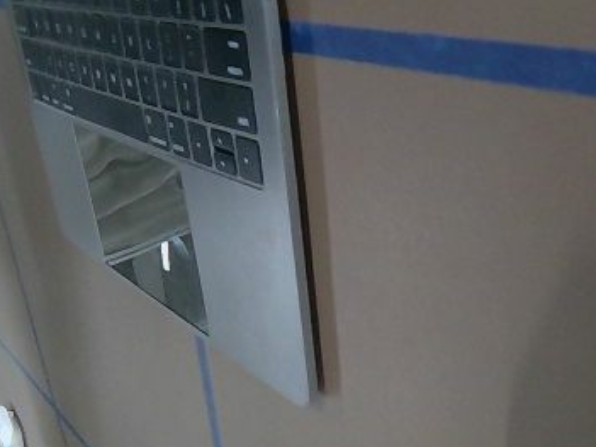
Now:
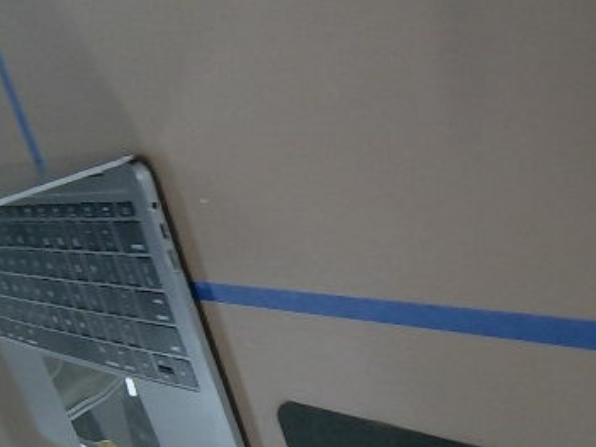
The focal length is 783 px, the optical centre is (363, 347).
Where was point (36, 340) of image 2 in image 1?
[72, 105]
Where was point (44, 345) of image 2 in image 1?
[81, 113]
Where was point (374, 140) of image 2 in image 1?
out of view
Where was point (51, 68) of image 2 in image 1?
out of view
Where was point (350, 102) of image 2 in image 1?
out of view
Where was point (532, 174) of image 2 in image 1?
out of view
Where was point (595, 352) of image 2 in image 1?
out of view
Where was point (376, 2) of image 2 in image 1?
out of view
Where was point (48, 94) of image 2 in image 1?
out of view
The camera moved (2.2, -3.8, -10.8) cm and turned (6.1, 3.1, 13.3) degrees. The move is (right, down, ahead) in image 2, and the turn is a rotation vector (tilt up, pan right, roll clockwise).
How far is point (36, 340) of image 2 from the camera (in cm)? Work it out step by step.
In image 1: (72, 105)
Lens distortion: small
Corrected for the turn = (72, 105) rotated by (-6.1, -3.1, -13.3) degrees = (-9, 266)
Shift in y = 266 - 340 = -74 px
Pixels from centre = 266 - 347 = -81 px
Depth = (focal length * move down - pixels from centre * move ahead) / shift = (783 * (-3.8) - (-81) * (-10.8)) / (-74) = (-2975.4 - 874.8) / (-74) = -3850.2 / (-74) = 52.0 cm
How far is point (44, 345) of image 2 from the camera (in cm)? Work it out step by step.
In image 1: (81, 113)
Lens distortion: small
Corrected for the turn = (81, 113) rotated by (-6.1, -3.1, -13.3) degrees = (2, 272)
Shift in y = 272 - 345 = -73 px
Pixels from centre = 272 - 347 = -75 px
Depth = (focal length * move down - pixels from centre * move ahead) / shift = (783 * (-3.8) - (-75) * (-10.8)) / (-73) = (-2975.4 - 810) / (-73) = -3785.4 / (-73) = 51.9 cm
